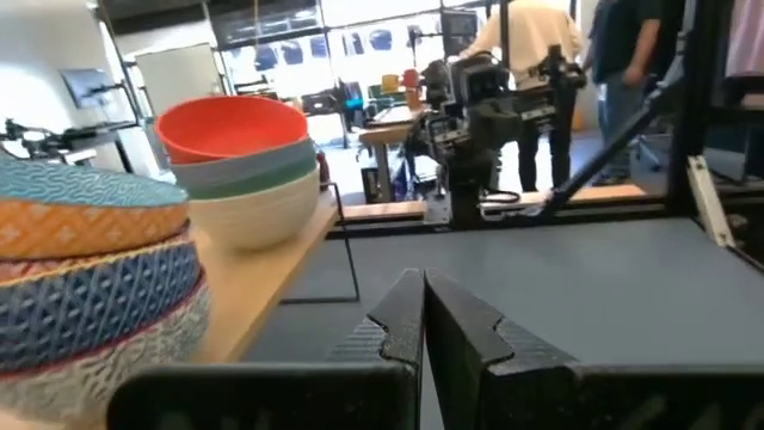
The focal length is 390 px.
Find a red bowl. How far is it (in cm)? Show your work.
Position in the image: (213, 129)
Endpoints: (160, 137), (302, 114)
Size in the image = √((302 − 160)² + (137 − 114)²) = 144 px
Physical size ≈ 15.2 cm
Distance = focal length × physical size / size in the image = 390 × 15.2 / 144 = 41.2 cm
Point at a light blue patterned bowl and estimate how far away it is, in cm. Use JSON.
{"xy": [38, 180], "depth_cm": 18.5}
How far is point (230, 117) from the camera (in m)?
0.462
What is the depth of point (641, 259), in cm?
56.8
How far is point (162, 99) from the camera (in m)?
4.342
